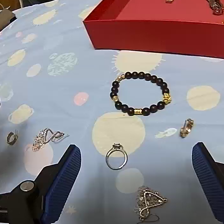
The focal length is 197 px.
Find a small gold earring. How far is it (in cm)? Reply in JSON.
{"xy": [187, 128], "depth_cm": 17.3}
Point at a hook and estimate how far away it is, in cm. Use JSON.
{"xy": [149, 202], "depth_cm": 14.0}
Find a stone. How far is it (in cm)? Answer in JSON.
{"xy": [116, 157], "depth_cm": 17.2}
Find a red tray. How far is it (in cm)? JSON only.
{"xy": [180, 40], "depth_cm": 21.9}
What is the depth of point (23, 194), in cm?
6.5
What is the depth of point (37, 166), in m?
0.180
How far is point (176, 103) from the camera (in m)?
0.195
